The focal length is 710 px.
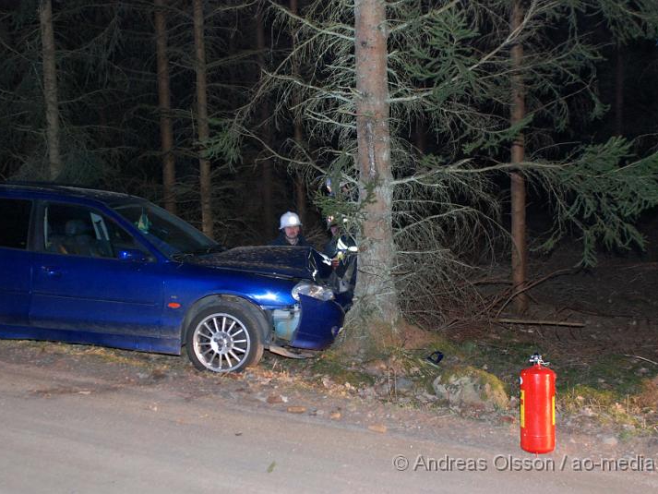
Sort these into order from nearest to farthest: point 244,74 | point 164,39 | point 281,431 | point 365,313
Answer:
point 281,431 → point 365,313 → point 164,39 → point 244,74

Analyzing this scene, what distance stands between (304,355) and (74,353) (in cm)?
271

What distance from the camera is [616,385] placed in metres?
8.67

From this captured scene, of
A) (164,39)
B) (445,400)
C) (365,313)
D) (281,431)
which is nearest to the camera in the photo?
(281,431)

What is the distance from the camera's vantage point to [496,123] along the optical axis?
30.6 ft

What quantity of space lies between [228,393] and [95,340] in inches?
73.5

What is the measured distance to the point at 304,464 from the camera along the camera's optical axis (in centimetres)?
531

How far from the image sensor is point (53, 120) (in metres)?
15.9

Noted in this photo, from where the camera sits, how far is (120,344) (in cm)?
789

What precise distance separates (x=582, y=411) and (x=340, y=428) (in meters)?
2.37

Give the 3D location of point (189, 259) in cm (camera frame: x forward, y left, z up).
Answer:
(802, 157, -14)

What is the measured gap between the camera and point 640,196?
779 cm

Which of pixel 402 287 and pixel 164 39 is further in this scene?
pixel 164 39

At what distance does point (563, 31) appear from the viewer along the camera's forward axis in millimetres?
25333

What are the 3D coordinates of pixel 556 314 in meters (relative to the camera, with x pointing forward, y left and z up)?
(12.64, -4.03, -1.20)

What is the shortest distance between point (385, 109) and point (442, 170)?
3.27 ft

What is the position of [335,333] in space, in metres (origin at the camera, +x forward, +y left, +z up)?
(8.44, -0.08, -1.03)

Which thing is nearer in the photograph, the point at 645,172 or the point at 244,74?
the point at 645,172

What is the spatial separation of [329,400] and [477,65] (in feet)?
12.6

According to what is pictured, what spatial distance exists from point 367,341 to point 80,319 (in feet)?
10.8

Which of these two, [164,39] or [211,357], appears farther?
[164,39]

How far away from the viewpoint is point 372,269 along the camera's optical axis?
28.0 ft

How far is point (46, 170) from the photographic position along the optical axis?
640 inches
